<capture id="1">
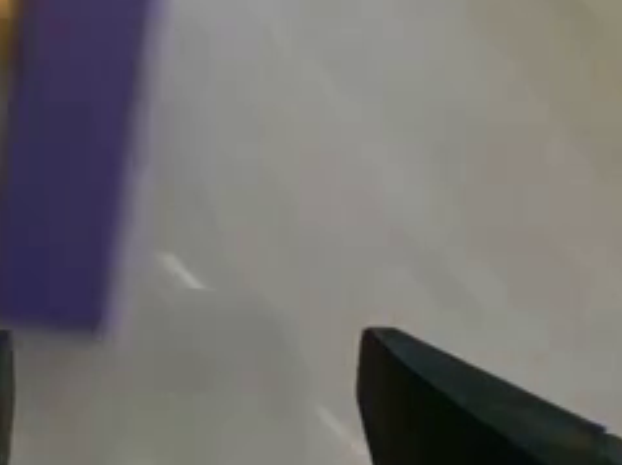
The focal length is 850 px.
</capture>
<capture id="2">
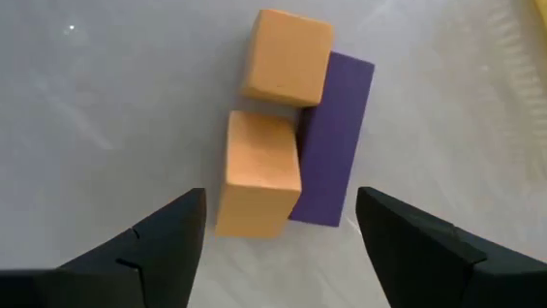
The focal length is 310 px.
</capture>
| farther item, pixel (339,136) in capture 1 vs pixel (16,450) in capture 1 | pixel (339,136) in capture 1 |
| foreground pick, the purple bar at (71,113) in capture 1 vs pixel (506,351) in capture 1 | purple bar at (71,113) in capture 1 |
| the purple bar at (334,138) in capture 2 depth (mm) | 136 |
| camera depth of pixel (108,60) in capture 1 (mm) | 143 |
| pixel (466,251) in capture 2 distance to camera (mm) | 66 |
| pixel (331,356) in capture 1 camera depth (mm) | 172 |
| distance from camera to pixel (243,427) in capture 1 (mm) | 165 |
